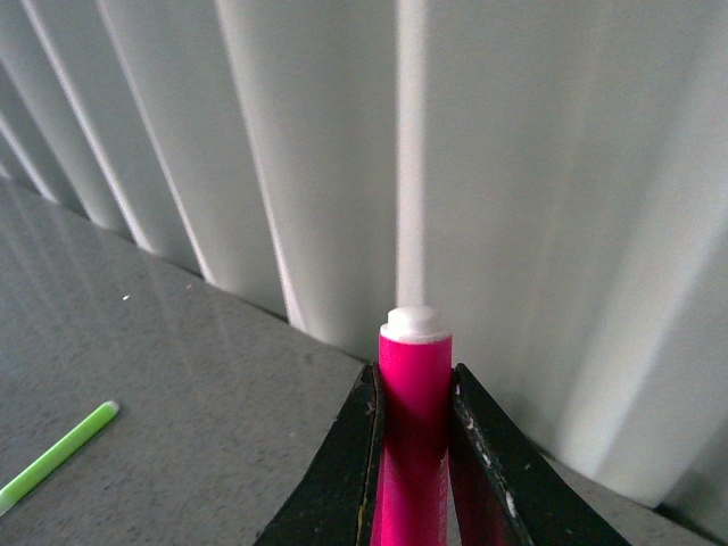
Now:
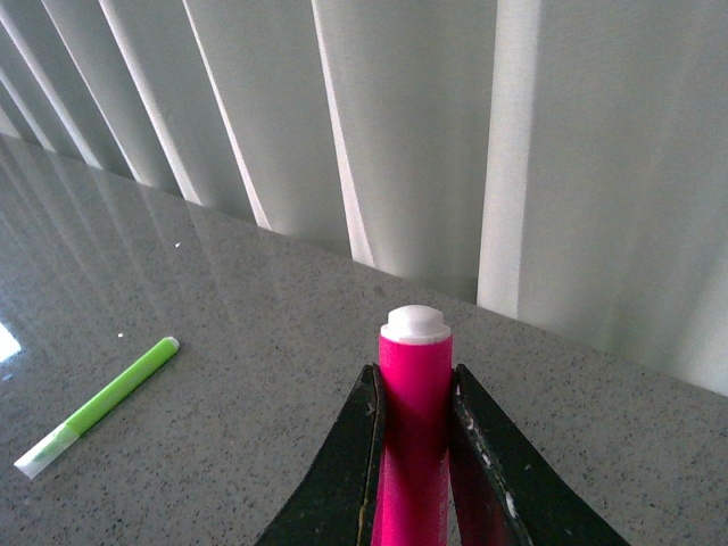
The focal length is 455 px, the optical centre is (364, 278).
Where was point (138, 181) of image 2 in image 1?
[92, 221]
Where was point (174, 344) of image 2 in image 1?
[113, 408]
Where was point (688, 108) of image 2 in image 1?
[555, 242]
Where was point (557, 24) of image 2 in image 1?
[435, 189]
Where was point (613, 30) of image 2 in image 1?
[483, 191]
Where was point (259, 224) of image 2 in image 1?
[206, 279]
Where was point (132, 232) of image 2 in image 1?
[82, 280]
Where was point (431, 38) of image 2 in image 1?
[351, 155]
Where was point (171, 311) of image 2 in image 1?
[114, 370]
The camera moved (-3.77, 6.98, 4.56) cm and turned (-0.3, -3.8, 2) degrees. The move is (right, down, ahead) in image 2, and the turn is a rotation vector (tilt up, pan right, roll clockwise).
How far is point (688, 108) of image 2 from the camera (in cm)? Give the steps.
Match in image 1: (555, 242)
Lens distortion: small
Without the rotation = (555, 242) rotated by (0.3, 3.8, -2) degrees = (590, 231)
Parallax in y = 231 - 108 = 123 px
Pixels from centre = 231 - 278 = -47 px
Depth = (focal length * move down - pixels from centre * move ahead) / parallax = (455 * 6.98 - (-47) * 4.56) / 123 = (3175.9 - (-214.32)) / 123 = 3390.22 / 123 = 27.6 cm
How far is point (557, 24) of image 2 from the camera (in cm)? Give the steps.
Match in image 1: (435, 189)
Lens distortion: small
Without the rotation = (435, 189) rotated by (0.3, 3.8, -2) degrees = (463, 182)
Parallax in y = 182 - 24 = 158 px
Pixels from centre = 182 - 278 = -96 px
Depth = (focal length * move down - pixels from centre * move ahead) / parallax = (455 * 6.98 - (-96) * 4.56) / 158 = (3175.9 - (-437.76)) / 158 = 3613.66 / 158 = 22.9 cm
